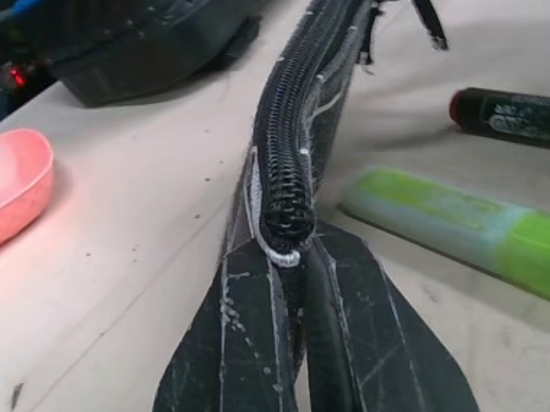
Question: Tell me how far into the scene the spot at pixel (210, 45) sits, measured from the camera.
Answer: about 16.6 in

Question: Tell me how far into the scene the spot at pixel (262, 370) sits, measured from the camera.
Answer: about 2.5 in

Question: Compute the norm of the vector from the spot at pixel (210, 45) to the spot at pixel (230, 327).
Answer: about 14.9 in

